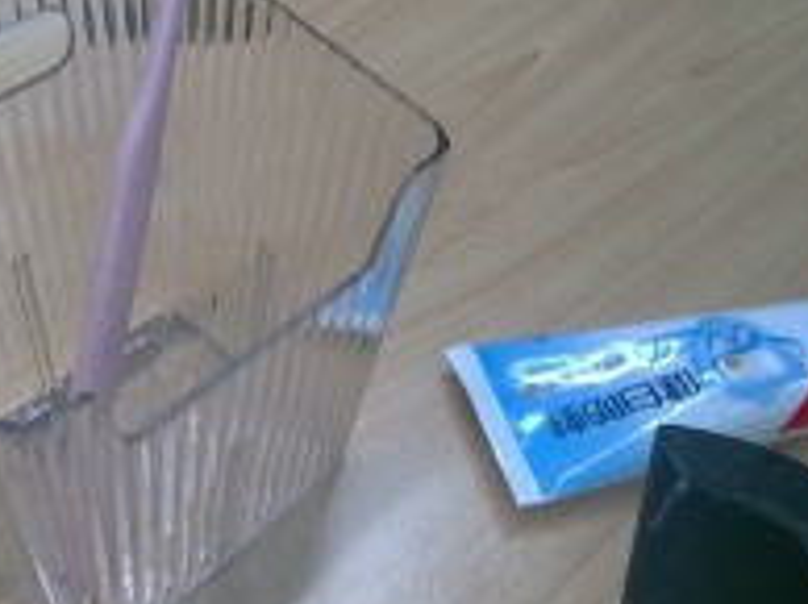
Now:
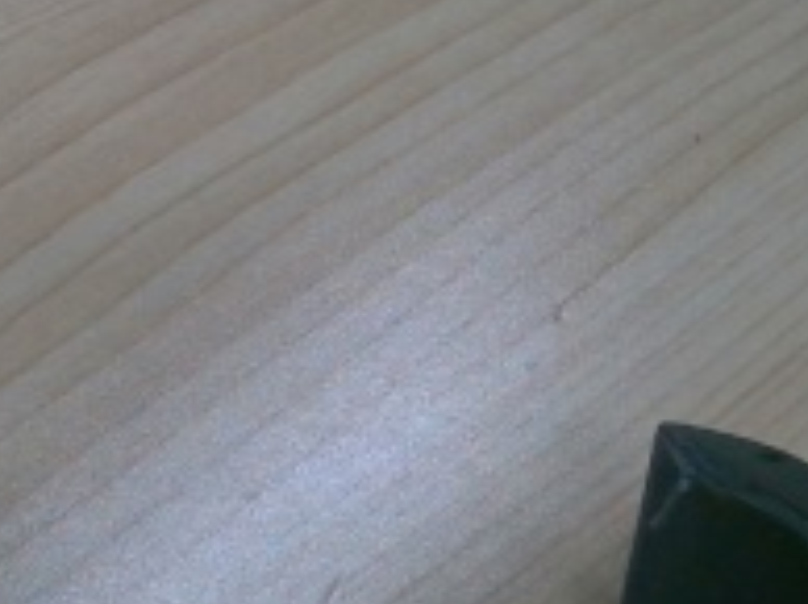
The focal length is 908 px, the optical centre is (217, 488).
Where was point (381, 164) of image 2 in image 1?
out of view
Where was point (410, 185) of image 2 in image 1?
out of view
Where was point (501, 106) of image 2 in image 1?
out of view
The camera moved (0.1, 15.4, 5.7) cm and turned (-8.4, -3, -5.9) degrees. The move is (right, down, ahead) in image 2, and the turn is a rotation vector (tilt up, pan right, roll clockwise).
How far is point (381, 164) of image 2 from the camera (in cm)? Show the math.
Match in image 1: out of view, so can't triangulate
Depth by eye ≈ 13.2 cm
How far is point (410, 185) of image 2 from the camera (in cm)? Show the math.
Match in image 1: out of view, so can't triangulate
Depth by eye ≈ 13.0 cm
